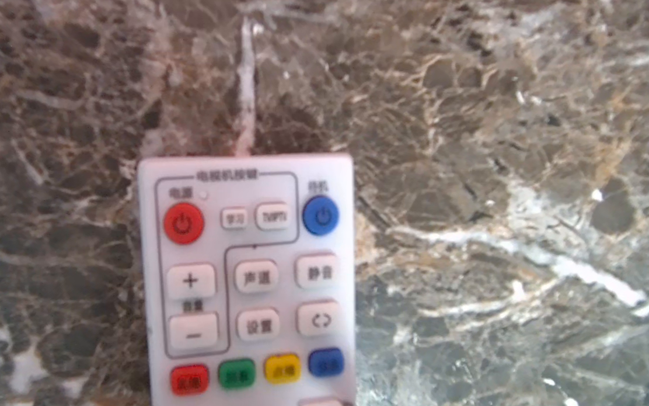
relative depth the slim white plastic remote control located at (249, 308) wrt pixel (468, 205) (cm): -4.0
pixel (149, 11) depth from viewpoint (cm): 8.9
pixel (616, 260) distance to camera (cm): 14.3
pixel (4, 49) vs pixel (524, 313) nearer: pixel (4, 49)
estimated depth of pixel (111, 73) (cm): 8.8
